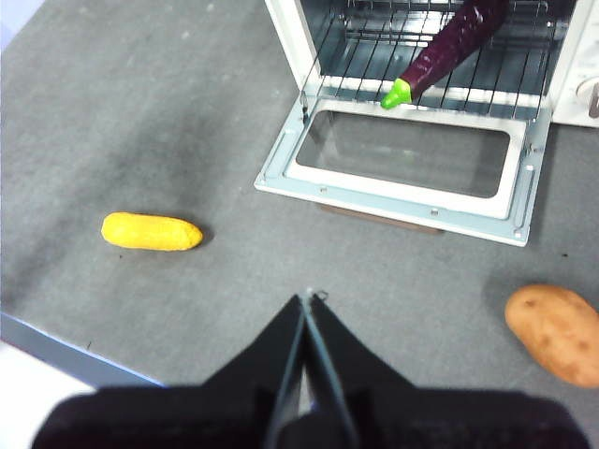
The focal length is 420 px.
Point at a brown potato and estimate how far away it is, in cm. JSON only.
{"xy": [559, 334], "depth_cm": 33.9}
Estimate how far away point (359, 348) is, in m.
0.10
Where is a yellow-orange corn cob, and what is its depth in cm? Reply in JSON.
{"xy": [152, 232], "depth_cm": 50.5}
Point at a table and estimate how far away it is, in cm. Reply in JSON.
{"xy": [140, 112], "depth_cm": 65.9}
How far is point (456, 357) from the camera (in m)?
0.40
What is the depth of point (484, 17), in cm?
41.0
